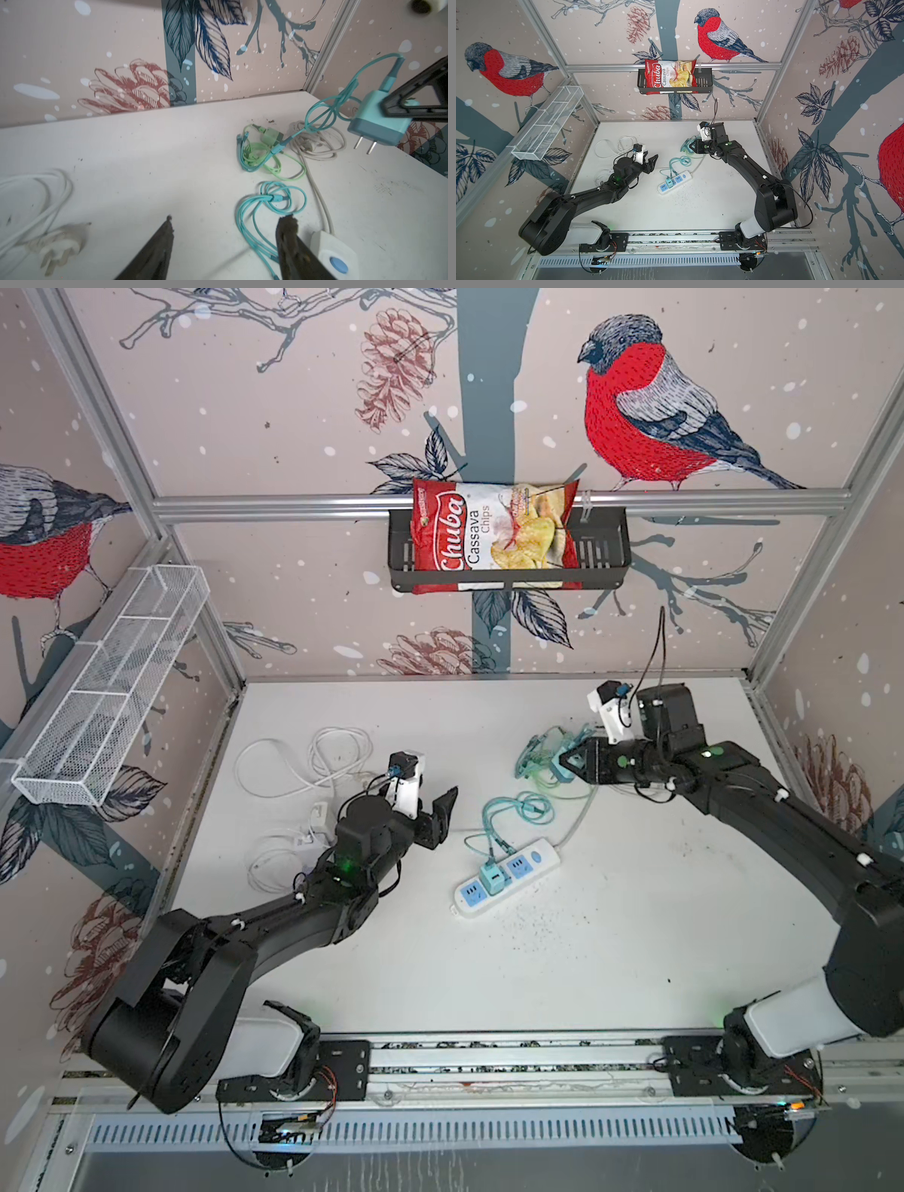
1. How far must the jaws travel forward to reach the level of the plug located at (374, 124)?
90 mm.
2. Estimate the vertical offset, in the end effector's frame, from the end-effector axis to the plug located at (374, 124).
25 mm up.
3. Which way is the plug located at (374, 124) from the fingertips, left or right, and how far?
161 mm right.
